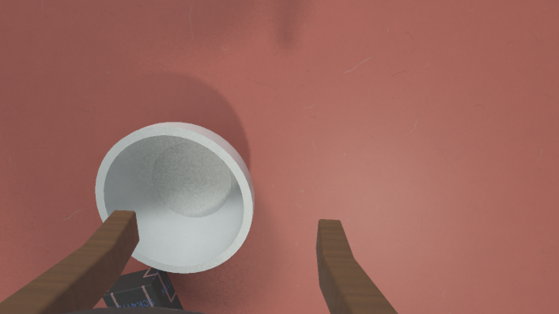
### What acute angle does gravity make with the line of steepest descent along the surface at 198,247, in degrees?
about 17 deg

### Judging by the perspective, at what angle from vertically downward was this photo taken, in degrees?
about 19 deg

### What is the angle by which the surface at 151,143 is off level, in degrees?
about 56 deg

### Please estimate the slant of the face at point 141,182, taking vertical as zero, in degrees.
about 42 deg

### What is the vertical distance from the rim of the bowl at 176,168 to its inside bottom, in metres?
about 0.03 m

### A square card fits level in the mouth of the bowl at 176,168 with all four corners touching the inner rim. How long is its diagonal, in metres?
about 0.08 m

